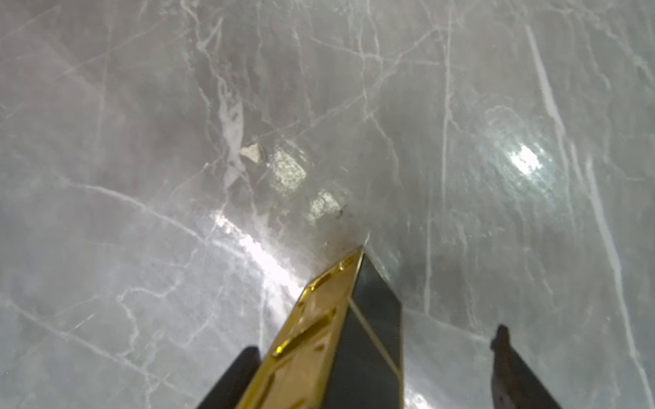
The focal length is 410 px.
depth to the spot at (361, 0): 117 millimeters
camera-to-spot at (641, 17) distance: 103 millimeters
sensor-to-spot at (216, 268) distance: 141 millimeters
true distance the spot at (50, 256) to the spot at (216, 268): 57 millimeters
